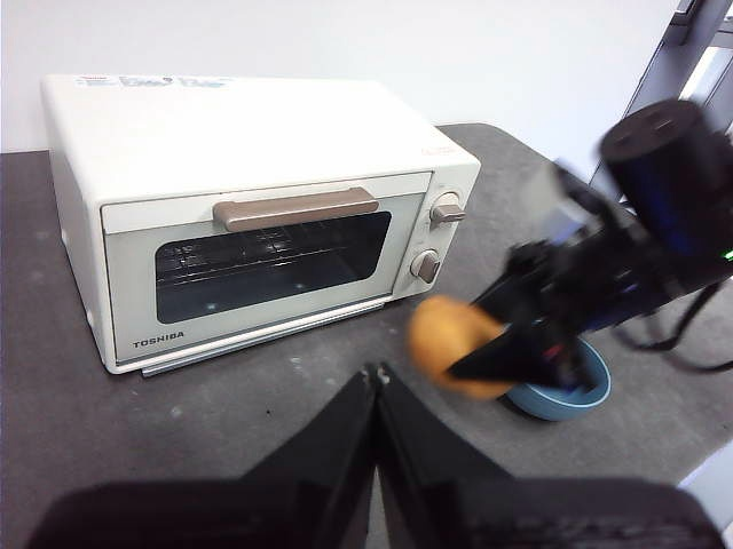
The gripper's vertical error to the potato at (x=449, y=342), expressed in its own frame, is 12.2 centimetres down.
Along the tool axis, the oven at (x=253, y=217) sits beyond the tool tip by 27.0 centimetres.
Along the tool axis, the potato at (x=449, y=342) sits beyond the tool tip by 26.1 centimetres.
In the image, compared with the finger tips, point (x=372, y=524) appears lower.
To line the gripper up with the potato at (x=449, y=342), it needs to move 5.8 centimetres right.
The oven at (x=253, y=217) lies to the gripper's left.
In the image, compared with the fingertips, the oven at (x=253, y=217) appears higher.
